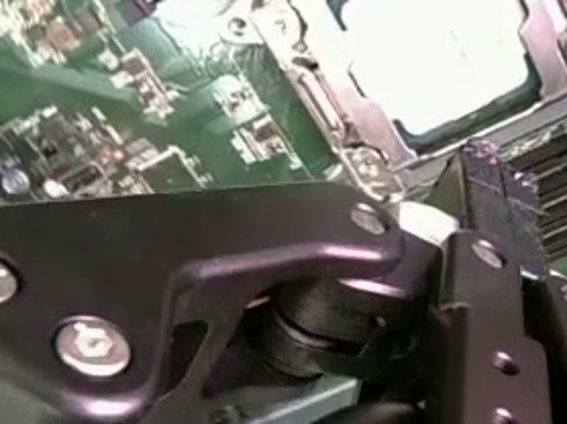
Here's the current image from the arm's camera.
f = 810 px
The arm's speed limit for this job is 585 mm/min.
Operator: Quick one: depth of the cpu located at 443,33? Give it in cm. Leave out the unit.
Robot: 21.5
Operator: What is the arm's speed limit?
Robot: The arm's speed limit is 585 mm/min.
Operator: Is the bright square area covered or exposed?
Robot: It is exposed, with nothing lying over its face.
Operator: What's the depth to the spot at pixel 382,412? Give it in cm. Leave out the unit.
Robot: 8.4
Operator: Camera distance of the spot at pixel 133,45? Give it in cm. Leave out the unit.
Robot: 23.9
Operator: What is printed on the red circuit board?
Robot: The circuit board is green, not red, and no print on it is readable.
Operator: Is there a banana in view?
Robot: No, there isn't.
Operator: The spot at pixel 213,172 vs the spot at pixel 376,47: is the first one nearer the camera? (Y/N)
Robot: N.
